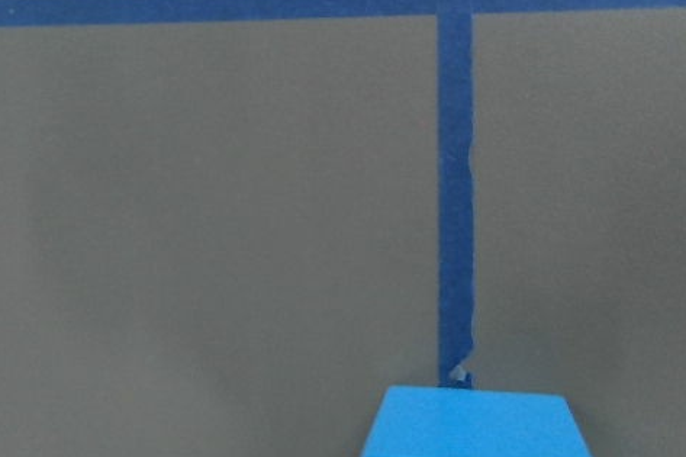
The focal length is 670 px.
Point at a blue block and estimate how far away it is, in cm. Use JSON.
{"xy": [438, 440], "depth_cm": 14.4}
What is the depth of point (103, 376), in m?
0.198
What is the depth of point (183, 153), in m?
0.199
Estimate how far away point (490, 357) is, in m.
0.185
